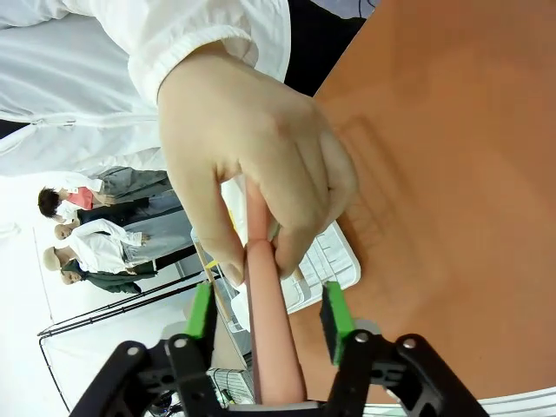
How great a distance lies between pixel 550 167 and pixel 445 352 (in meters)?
0.33

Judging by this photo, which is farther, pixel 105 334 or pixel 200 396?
pixel 105 334

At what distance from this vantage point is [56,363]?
2.63m

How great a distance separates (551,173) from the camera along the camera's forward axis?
0.25 m

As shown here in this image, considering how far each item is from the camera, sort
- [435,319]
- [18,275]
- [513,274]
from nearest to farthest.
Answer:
[513,274]
[435,319]
[18,275]

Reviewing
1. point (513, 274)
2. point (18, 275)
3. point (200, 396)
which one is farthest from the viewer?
point (18, 275)

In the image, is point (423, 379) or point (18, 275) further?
point (18, 275)

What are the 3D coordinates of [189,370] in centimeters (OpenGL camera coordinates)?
(-2.8, -5.0, -9.0)

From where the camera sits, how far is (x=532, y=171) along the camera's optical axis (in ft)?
0.89

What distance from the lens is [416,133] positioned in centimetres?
40.2

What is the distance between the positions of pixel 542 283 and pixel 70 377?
392.7 cm

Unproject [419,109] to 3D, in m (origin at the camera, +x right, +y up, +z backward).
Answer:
(0.191, 0.143, -0.386)

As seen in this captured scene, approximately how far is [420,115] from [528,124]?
0.506ft

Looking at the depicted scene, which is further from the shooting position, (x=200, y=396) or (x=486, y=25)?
(x=486, y=25)

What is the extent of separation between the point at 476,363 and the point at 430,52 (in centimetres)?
44.8

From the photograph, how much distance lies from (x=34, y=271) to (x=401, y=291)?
4368mm

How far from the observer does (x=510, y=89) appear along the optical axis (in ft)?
0.88

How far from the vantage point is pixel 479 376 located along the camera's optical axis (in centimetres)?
36.9

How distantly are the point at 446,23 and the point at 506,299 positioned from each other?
1.183 feet

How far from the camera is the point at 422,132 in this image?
393 millimetres

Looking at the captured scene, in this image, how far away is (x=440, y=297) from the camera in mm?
422

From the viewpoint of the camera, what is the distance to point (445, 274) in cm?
40.9

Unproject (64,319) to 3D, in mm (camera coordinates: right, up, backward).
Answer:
(-2641, -1297, -3132)
